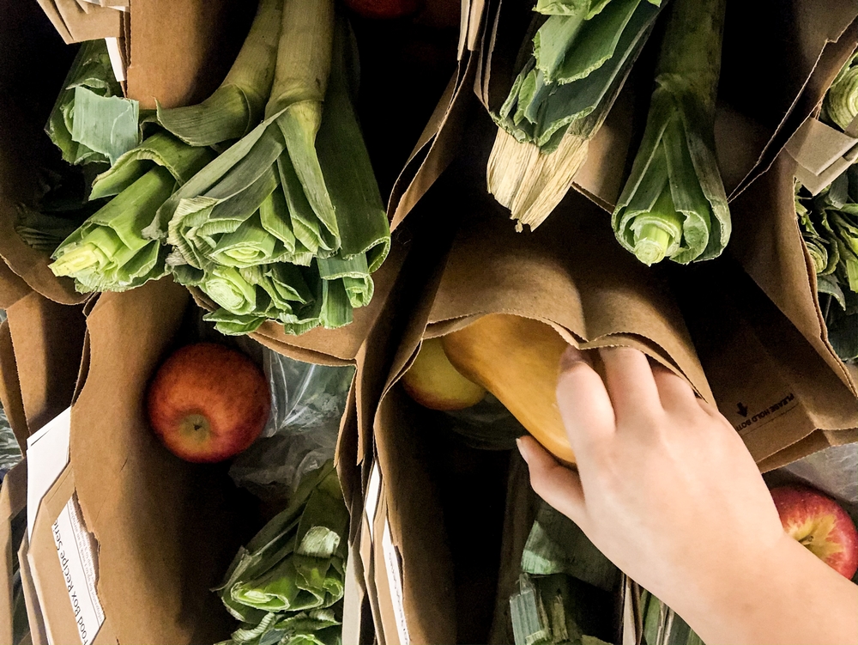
Prompt: The apple seen at 208,402: how wide? A rough figure will do.
Response: Roughly 3 inches

Prompt: Which is nearest the camera out of the apple seen at 208,402 and the clear plastic bag seen at 294,426?
Response: The apple

